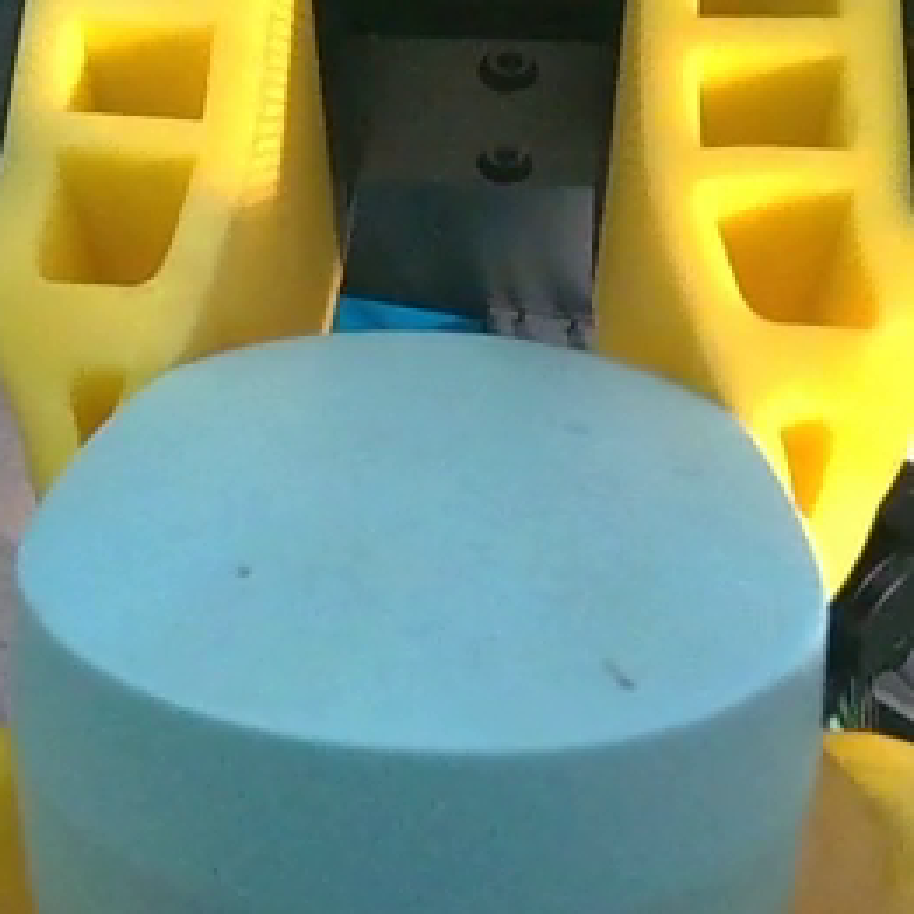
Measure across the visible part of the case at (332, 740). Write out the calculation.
Real size ~ 3.5 cm
Edges: (15, 740), (817, 740)
Size in the image = 817 - 15 = 802 px
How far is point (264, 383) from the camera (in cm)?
8.1
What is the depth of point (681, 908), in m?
0.06
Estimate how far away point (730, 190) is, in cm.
9.6
